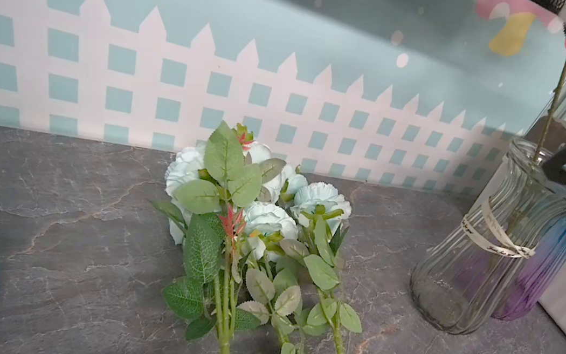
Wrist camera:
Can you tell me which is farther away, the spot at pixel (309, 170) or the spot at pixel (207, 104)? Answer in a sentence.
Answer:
The farther one is the spot at pixel (309, 170).
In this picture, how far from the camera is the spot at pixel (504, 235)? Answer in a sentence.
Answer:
It's 35.9 centimetres away.
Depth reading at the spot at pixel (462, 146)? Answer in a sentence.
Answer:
That's 73.1 centimetres.
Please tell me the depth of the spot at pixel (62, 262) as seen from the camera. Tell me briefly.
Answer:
Roughly 33.6 centimetres.
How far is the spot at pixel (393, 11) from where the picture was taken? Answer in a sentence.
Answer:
It's about 53.7 centimetres away.
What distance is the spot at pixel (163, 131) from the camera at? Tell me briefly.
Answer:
Roughly 54.2 centimetres.
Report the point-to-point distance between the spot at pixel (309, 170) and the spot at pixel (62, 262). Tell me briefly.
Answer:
Around 41.1 centimetres.
